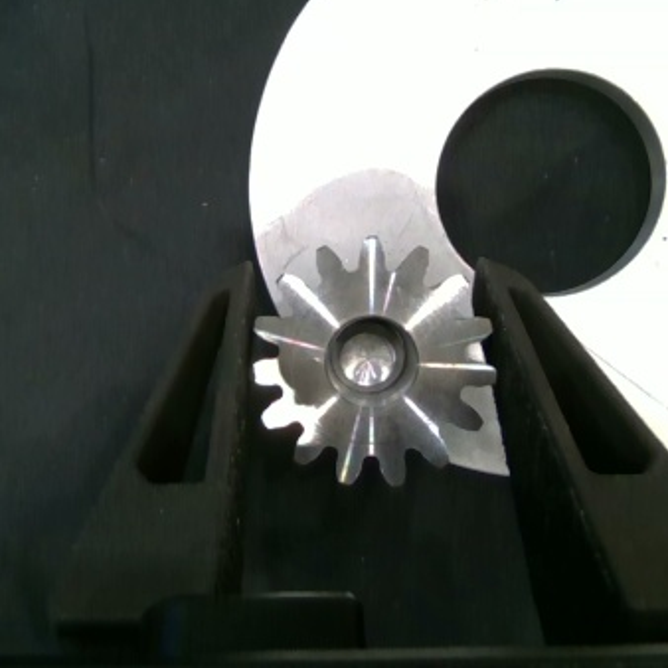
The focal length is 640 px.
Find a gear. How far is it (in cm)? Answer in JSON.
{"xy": [376, 364], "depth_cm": 11.0}
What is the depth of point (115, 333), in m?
0.16
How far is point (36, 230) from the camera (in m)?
0.16
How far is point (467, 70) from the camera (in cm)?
14.1
